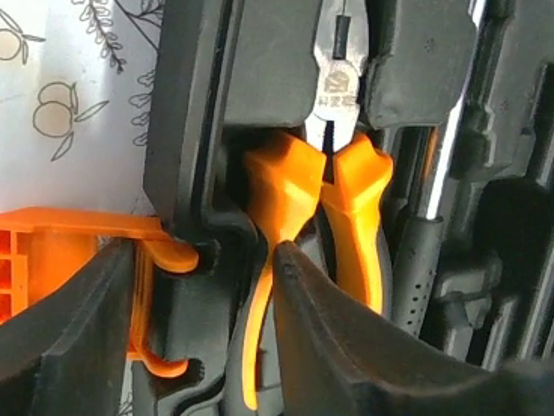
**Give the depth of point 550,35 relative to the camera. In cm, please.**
17.8cm.

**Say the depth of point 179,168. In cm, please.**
12.5cm.

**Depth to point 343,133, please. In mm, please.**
151mm.

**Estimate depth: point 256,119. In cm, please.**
13.2cm.

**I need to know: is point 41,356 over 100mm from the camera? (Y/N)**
N.

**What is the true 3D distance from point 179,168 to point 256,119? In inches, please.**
0.8in.

